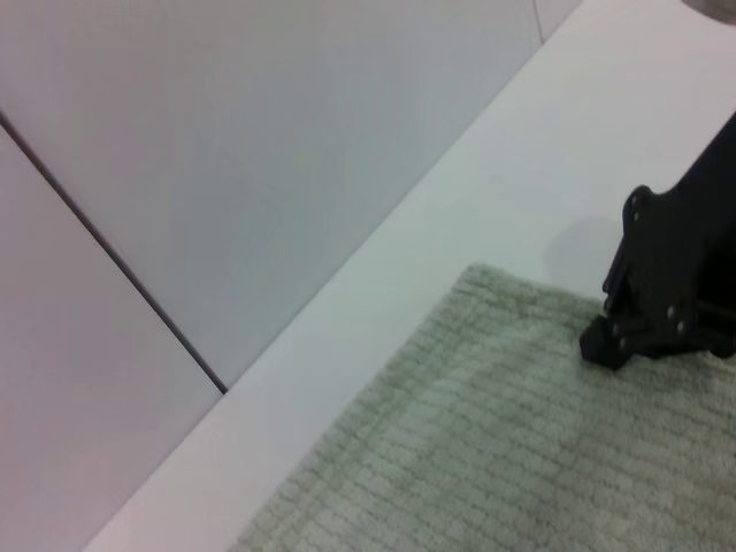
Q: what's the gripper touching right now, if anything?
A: Looks like the greenish-grey cloth
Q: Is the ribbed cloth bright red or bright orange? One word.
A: Neither
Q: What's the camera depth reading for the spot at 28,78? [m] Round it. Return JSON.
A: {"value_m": 0.32}
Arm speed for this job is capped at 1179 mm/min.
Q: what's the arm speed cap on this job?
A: The arm speed is capped at 1179 mm/min.
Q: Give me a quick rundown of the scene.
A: A greenish-grey ribbed cloth lies on a smooth white surface, with a black gripper coming in from the right. Behind it are pale grey panels with a dark seam between two of them.
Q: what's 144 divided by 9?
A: It's 16
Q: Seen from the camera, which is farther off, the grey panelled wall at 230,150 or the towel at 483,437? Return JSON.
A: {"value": "grey panelled wall"}
